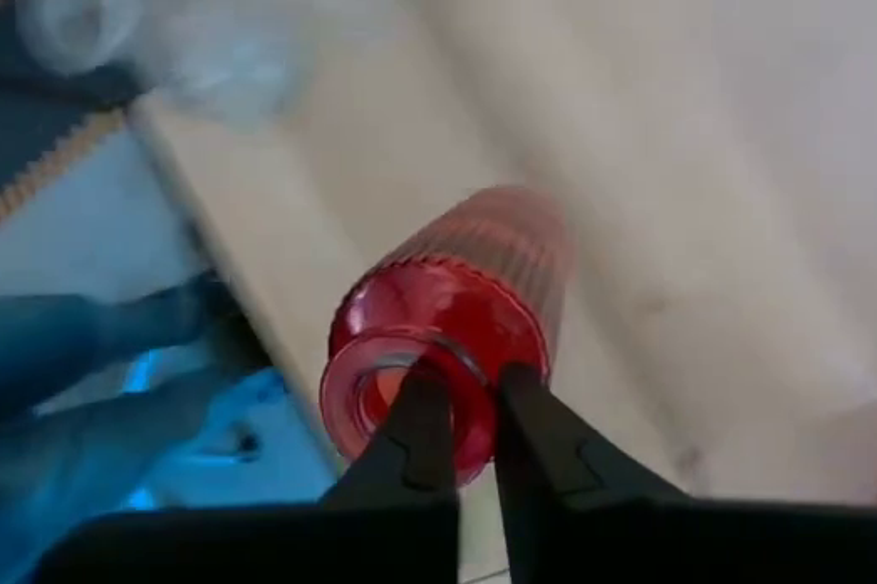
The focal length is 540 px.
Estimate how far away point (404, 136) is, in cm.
32.2
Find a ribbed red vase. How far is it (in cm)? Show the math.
Pixel: (456, 302)
Edge pixels: (343, 303), (554, 348)
Size in the image = √((554 − 343)² + (348 − 303)²) = 216 px
True size ≈ 4.5 cm
Distance from the camera = focal length × true size / size in the image = 540 × 4.5 / 216 = 11.2 cm
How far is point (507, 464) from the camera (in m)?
0.073
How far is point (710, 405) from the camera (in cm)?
33.9
